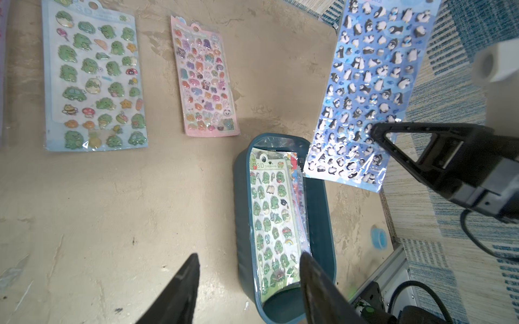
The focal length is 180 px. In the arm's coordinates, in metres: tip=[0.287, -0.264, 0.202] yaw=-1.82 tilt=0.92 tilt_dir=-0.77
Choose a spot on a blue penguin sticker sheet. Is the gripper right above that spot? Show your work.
Blue penguin sticker sheet: pixel (386, 28)
Going straight down, the gripper lands at: (177, 233)
Gap right in the picture ≈ 0.155 m
Gap up in the picture ≈ 0.206 m
Picture right, in the arm's axes = (cos(yaw), sin(yaw)) = (cos(-1.82), sin(-1.82)) = (-0.247, -0.969)
Picture up, in the arm's axes = (-sin(yaw), cos(yaw)) = (0.969, -0.247)
Move = gap right × picture right + gap up × picture up = 0.155 × (-0.247, -0.969) + 0.206 × (0.969, -0.247) = (0.161, -0.201) m
Target = tip + move = (0.287, -0.264) + (0.161, -0.201) = (0.448, -0.465) m
Distance to move = √(0.161² + (-0.201)²) = 0.258 m
Lined up (within 0.02 m)? 0.258 ≥ 0.02, so no
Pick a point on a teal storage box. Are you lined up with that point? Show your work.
Teal storage box: pixel (283, 308)
Going straight down, the gripper lands at: (177, 233)
Gap right in the picture ≈ 0.142 m
Gap up in the picture ≈ -0.097 m
Picture right, in the arm's axes = (cos(yaw), sin(yaw)) = (cos(-1.82), sin(-1.82)) = (-0.247, -0.969)
Picture up, in the arm's axes = (-sin(yaw), cos(yaw)) = (0.969, -0.247)
Move = gap right × picture right + gap up × picture up = 0.142 × (-0.247, -0.969) + (-0.097) × (0.969, -0.247) = (-0.129, -0.114) m
Target = tip + move = (0.287, -0.264) + (-0.129, -0.114) = (0.158, -0.378) m
Distance to move = √((-0.129)² + (-0.114)²) = 0.172 m
Lined up (within 0.02 m)? 0.172 ≥ 0.02, so no
